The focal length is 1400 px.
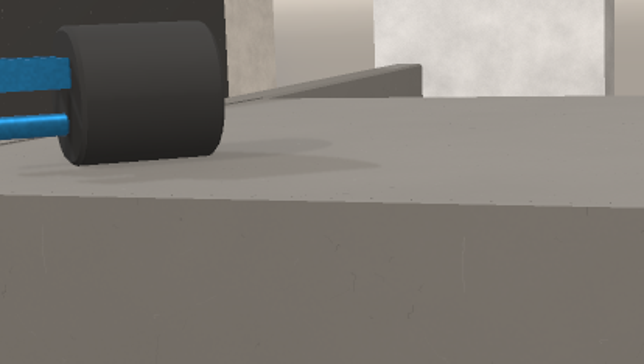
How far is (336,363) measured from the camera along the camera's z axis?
0.23m

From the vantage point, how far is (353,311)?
230mm

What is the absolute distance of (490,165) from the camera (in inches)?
10.63

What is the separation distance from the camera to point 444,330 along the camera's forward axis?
22.5 cm

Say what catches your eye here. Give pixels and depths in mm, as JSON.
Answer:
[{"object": "plug", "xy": [117, 92], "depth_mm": 284}]

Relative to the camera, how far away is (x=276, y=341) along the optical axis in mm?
237

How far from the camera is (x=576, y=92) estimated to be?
63.38 inches
